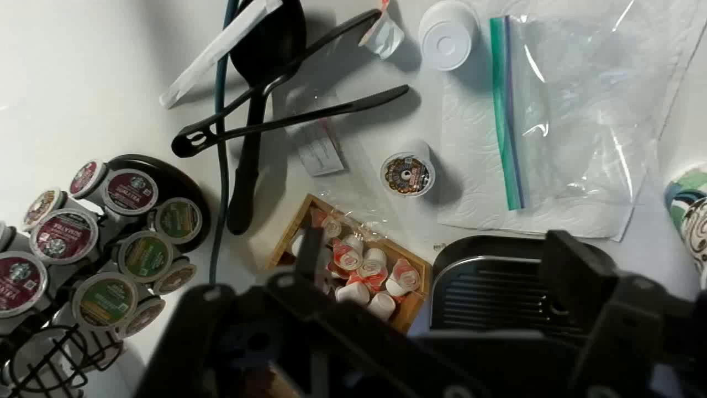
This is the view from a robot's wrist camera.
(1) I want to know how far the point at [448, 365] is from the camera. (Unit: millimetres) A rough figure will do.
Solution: 76 mm
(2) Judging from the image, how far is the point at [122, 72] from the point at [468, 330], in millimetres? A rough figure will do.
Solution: 465 mm
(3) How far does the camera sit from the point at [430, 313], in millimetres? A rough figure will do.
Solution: 462 mm
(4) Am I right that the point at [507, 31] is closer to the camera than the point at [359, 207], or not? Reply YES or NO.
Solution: YES
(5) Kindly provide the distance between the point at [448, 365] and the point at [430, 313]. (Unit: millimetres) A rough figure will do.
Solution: 404 mm
